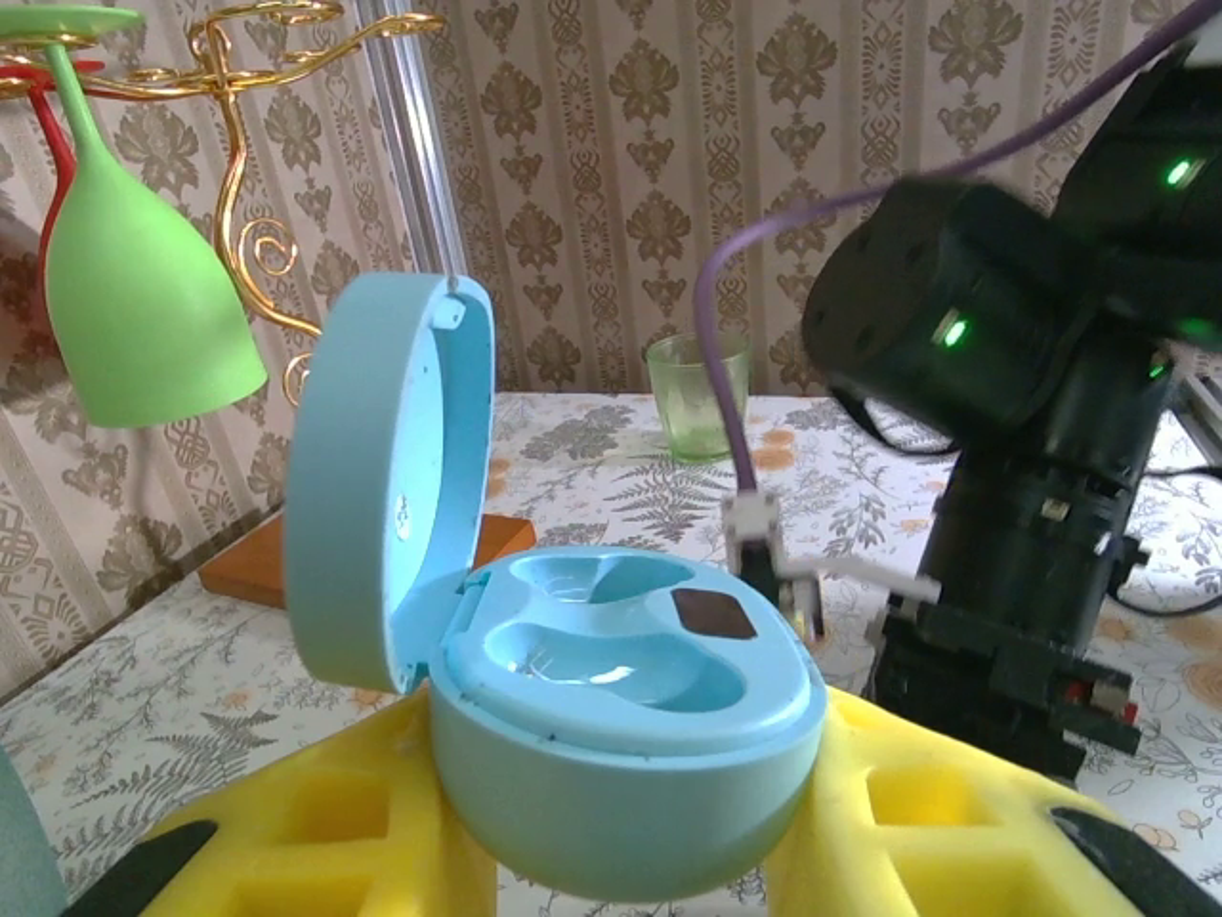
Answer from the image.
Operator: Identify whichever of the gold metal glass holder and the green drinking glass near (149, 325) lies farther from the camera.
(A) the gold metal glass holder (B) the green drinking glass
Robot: (A) the gold metal glass holder
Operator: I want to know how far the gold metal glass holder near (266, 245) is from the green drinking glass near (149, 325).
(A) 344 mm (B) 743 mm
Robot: (A) 344 mm
